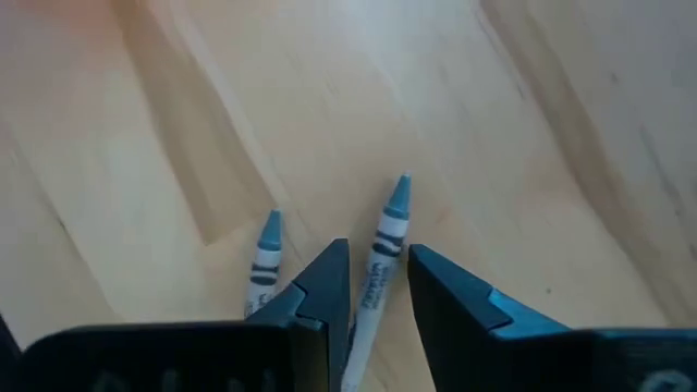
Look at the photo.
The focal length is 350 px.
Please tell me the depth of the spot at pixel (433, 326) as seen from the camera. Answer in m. 0.084 m
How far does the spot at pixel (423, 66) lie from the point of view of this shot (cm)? 10.5 cm
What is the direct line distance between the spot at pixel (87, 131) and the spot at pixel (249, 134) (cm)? 6.6 cm
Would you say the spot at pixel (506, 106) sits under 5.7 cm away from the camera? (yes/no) no
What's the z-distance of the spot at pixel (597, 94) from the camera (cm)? 9.7 cm
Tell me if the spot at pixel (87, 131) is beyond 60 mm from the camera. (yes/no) yes
